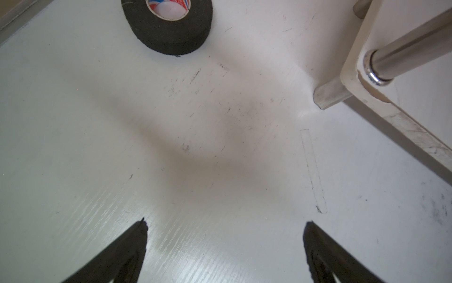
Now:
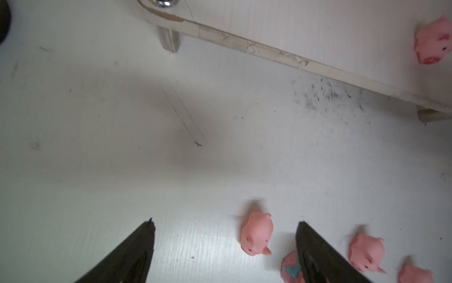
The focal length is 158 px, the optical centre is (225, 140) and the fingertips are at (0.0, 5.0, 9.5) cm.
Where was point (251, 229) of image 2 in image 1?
out of view
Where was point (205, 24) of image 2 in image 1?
[407, 113]
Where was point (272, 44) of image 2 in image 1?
out of view
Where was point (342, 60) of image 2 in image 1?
out of view
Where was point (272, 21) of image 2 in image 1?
out of view
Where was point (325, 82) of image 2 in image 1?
out of view
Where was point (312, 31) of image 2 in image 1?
out of view
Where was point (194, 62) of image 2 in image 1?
[336, 124]
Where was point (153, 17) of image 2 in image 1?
[357, 87]
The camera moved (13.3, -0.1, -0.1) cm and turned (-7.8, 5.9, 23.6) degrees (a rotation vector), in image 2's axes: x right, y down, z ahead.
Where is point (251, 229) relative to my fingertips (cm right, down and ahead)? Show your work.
Same point in image 1: out of view, so can't triangulate
Estimated depth: about 17.6 cm
Right of the camera: about 2.9 cm
Down from the camera: about 9.2 cm
From the fingertips = (right, down, depth) - fingertips = (2.9, 9.2, 17.6) - (0.0, 5.0, 9.5) = (2.9, 4.2, 8.1) cm
If I closed now, would that point be between the fingertips? no
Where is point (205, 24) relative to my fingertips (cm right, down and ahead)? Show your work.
Same point in image 1: (407, 113)
Lens distortion: small
Corrected for the turn = (407, 113) rotated by (7.8, -5.9, -23.6) degrees = (355, 29)
Parallax in x = 355 - 205 = 150 px
Pixels from centre = 355 - 225 = 130 px
Depth = (focal length * move right - pixels from centre * move ahead) / parallax = (158 * 13.3 - 130 * (-0.1)) / 150 = (2101.4 - (-13)) / 150 = 2114.4 / 150 = 14.1 cm
Right of the camera: about -1.8 cm
Down from the camera: about -9.7 cm
From the fingertips = (right, down, depth) - fingertips = (-1.8, -9.7, 14.1) - (0.0, 5.0, 9.5) = (-1.8, -14.7, 4.6) cm
If I closed now, would that point be between the fingertips? no
